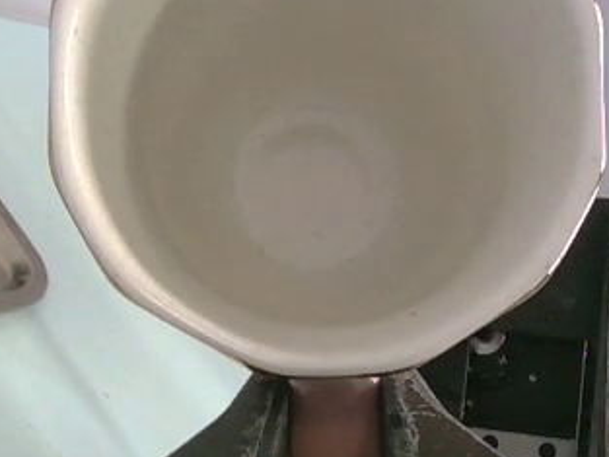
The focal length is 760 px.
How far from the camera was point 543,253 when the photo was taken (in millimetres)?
109

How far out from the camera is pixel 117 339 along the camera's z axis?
534 mm

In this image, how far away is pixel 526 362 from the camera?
0.876ft

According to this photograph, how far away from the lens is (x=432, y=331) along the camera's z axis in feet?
0.355

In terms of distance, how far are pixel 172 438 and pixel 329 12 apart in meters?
0.426

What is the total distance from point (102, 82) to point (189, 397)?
461 mm

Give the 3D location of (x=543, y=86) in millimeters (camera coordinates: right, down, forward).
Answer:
(38, -22, 119)

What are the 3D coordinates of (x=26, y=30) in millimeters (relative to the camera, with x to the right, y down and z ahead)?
(-254, -181, 724)

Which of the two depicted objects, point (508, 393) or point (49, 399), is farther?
point (49, 399)

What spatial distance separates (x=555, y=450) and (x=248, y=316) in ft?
0.596

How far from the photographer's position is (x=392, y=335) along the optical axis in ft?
0.364

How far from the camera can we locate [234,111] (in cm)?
14.1

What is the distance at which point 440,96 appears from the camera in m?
0.135

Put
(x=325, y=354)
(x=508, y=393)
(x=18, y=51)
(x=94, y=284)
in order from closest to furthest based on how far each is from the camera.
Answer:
(x=325, y=354) < (x=508, y=393) < (x=94, y=284) < (x=18, y=51)

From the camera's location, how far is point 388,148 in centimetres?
14.2

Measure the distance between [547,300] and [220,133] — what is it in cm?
16.6

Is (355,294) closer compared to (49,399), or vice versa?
(355,294)

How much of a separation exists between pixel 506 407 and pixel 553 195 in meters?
0.172

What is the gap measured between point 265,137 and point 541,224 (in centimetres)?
5.5

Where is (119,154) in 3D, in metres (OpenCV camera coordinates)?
(-0.029, -0.011, 0.122)

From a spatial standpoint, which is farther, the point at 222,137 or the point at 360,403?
the point at 222,137

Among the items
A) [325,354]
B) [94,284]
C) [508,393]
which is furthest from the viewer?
[94,284]

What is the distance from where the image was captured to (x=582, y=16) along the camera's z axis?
112mm
